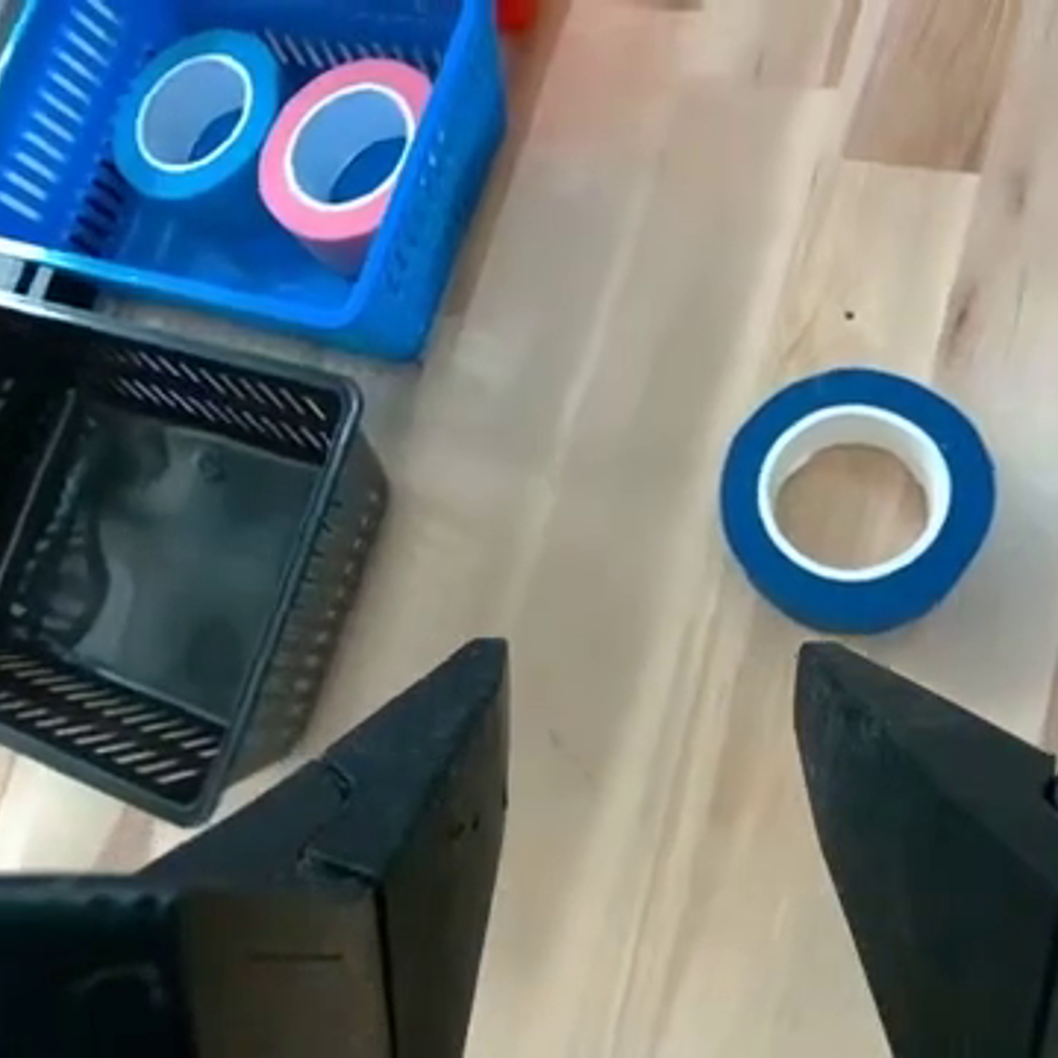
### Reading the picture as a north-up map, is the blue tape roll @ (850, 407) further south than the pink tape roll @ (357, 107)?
yes

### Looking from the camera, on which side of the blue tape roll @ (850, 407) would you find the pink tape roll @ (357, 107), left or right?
left

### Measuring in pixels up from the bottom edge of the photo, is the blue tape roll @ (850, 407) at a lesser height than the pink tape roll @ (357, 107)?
yes

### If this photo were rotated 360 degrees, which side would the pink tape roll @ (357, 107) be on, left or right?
left

